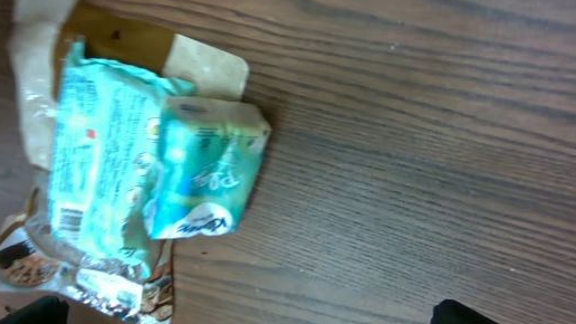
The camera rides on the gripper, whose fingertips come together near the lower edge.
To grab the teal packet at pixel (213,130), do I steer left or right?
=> left
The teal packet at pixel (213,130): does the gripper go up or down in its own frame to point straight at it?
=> up
